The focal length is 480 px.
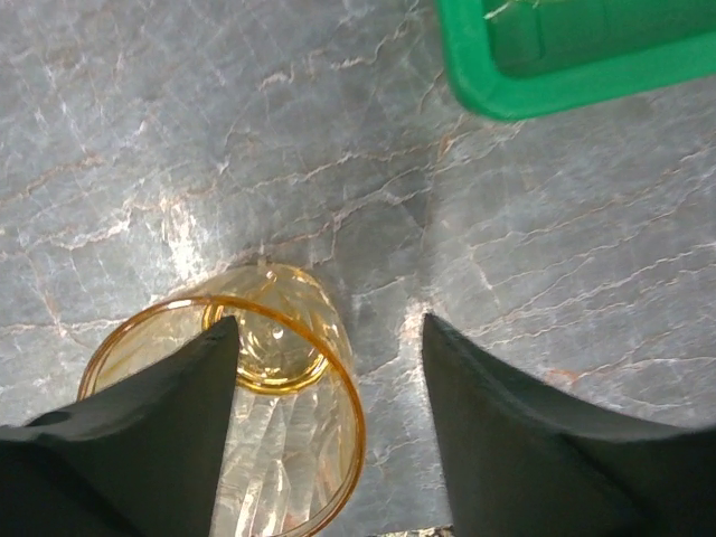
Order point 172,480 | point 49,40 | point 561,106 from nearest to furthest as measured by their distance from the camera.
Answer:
point 172,480
point 561,106
point 49,40

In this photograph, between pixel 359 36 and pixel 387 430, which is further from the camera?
pixel 387 430

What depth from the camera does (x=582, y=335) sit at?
224 millimetres

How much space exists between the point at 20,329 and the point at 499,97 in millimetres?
233

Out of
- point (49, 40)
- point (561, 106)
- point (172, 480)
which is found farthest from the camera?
point (49, 40)

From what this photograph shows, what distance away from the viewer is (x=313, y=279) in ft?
0.715

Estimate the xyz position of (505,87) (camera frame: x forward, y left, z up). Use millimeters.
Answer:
(140, -42, 52)

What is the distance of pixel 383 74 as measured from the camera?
19.8cm

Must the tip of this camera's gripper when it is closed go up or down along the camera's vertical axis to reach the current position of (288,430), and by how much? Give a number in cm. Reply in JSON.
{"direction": "down", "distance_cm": 6.2}

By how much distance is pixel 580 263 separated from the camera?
0.710 feet

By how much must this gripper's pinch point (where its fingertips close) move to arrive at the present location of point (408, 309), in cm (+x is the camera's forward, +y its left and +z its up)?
(7.2, -3.2, -0.1)

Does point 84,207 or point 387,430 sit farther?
point 387,430

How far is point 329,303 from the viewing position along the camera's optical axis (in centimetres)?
22.1

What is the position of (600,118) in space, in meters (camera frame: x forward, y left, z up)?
(0.202, -0.099, 0.062)

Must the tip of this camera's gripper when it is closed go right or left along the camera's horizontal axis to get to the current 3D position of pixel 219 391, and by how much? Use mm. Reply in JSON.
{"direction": "left", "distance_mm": 25}

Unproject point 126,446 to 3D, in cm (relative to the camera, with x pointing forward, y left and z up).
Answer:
(6.5, 3.2, -2.5)

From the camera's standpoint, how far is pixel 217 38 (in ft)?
0.638

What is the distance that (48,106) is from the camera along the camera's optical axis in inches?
7.88

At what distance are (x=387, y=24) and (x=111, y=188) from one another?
137mm

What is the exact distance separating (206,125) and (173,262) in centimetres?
6.3

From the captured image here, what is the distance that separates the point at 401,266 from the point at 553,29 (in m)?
0.113

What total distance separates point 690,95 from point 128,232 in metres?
0.244

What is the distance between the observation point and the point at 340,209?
0.211 m

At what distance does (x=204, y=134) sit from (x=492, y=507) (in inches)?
7.05

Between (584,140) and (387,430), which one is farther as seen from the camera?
(387,430)

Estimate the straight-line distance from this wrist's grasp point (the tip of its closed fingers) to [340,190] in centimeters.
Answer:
7.9

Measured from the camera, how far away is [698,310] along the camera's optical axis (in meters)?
0.222
